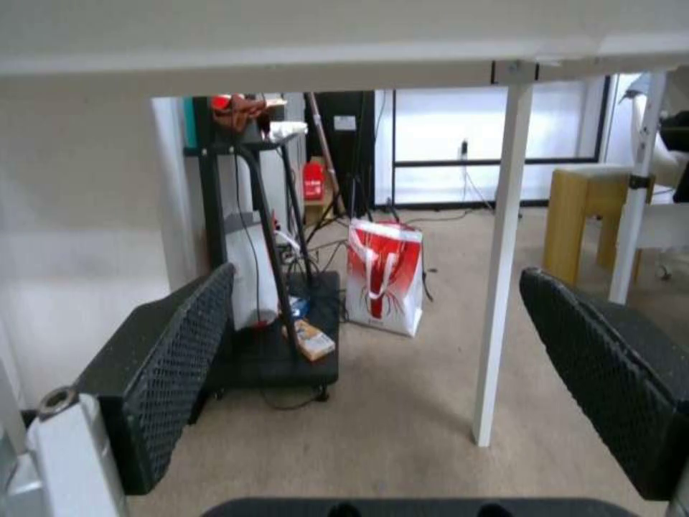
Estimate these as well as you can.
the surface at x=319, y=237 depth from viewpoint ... 239.1 cm.
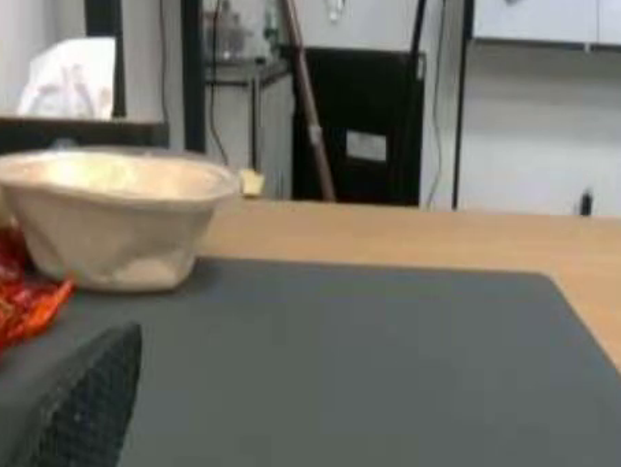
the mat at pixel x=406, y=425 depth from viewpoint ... 36.9 cm.
